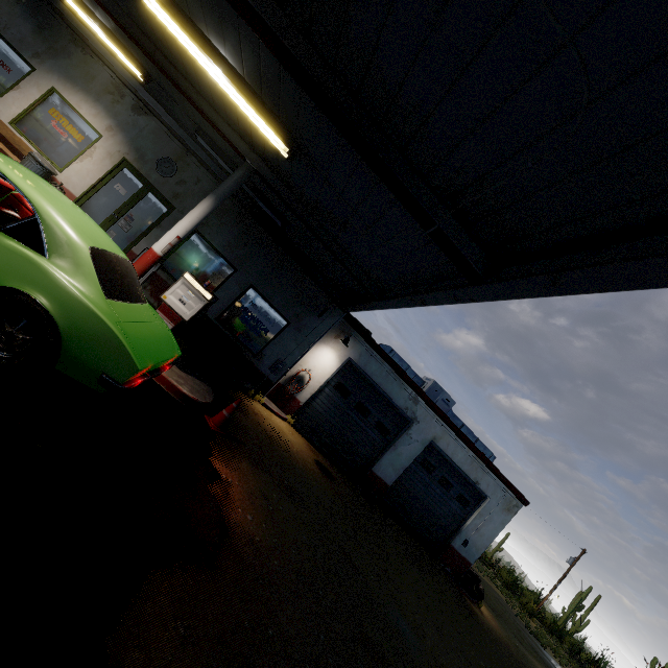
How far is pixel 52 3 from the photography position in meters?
8.97

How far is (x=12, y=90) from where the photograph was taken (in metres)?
9.09

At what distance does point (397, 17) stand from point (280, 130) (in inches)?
112

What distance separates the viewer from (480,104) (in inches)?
91.8

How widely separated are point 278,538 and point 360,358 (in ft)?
25.5

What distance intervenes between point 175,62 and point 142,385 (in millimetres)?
5819

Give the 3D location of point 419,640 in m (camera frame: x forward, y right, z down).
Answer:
(6.09, 1.55, 5.59)

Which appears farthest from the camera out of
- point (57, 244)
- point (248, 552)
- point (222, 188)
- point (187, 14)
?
point (222, 188)

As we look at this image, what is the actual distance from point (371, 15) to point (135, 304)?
397 cm

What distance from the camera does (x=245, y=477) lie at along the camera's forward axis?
18.6ft

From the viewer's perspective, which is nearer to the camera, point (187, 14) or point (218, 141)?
point (187, 14)

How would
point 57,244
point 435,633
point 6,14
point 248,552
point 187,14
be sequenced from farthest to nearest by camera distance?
point 6,14 > point 435,633 > point 187,14 > point 248,552 > point 57,244

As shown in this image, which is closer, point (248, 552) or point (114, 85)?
point (248, 552)

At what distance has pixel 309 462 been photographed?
9.83 m

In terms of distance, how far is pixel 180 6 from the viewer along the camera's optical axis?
4430mm

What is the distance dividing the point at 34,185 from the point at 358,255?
4.77 m

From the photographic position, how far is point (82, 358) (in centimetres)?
333

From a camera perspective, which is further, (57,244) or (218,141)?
(218,141)

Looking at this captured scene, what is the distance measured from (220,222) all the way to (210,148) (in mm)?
2364

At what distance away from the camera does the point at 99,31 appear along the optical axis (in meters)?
7.66

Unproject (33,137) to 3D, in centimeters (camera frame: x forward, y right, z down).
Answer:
(928, -834, -547)

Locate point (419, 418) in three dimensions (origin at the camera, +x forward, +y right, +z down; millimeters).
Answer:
(12672, 3227, 3188)

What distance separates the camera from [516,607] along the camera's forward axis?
2830 centimetres
